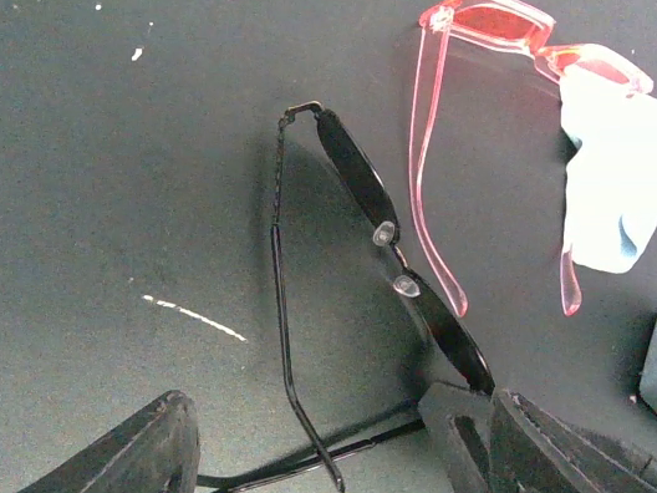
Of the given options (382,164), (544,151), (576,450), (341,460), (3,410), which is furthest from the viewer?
(544,151)

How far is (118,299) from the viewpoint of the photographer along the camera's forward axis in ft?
0.57

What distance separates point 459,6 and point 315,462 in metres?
0.22

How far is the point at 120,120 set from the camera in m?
0.18

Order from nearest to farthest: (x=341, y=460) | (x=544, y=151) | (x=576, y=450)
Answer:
(x=576, y=450) → (x=341, y=460) → (x=544, y=151)

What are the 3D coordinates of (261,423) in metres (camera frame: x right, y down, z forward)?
(-0.026, 0.069, 0.191)

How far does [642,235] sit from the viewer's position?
12.25 inches

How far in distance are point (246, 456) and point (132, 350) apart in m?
0.06

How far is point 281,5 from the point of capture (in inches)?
8.65

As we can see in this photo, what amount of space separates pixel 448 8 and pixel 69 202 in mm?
191

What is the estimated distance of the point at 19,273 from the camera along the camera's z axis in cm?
16.1

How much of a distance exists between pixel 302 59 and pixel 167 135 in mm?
73

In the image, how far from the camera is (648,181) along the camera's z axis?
1.082 ft

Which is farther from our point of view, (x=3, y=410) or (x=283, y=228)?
(x=283, y=228)

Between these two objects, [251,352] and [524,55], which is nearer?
[251,352]

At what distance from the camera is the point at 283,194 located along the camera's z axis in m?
0.21

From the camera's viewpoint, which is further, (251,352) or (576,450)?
(251,352)

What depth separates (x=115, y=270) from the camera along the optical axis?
0.572 ft

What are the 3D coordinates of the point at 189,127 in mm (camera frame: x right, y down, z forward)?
(-54, -47, 193)

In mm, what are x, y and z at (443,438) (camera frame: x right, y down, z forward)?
(45, 76, 190)

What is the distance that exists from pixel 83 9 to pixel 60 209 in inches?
2.98

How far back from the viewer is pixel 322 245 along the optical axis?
213 millimetres

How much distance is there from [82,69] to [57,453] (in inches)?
5.25
